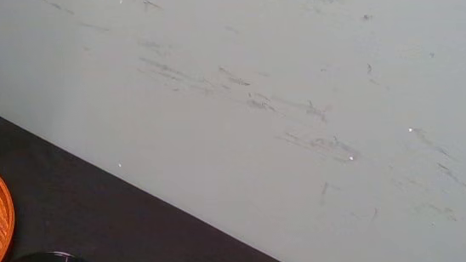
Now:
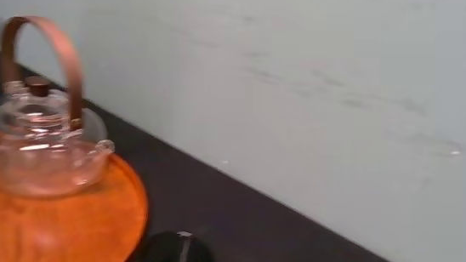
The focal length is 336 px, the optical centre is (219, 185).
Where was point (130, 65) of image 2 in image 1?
out of view
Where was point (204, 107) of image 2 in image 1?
[93, 102]
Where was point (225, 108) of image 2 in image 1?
[119, 104]
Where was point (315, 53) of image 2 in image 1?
[220, 49]
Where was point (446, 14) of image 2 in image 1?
[345, 23]
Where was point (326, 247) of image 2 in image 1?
[232, 258]
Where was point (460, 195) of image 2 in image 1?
[356, 200]
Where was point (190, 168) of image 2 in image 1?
[76, 173]
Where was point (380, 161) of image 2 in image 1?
[284, 166]
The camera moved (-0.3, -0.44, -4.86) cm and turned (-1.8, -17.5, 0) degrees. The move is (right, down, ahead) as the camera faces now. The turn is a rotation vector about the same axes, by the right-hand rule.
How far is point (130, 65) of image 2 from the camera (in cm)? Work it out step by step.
In image 1: out of view, so can't triangulate
Depth ≈ 57.3 cm
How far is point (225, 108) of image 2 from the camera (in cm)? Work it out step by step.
In image 1: (119, 104)
Lens distortion: small
Without the rotation = (119, 104) rotated by (1.8, 17.5, 0) degrees = (224, 96)
Shift in y = 96 - 108 = -12 px
Pixels from centre = 96 - 185 = -89 px
Depth = (focal length × move down - pixels from centre × move ahead) / shift = (336 × (-0.44) - (-89) × (-4.86)) / (-12) = (-147.84 - 432.54) / (-12) = -580.38 / (-12) = 48.4 cm
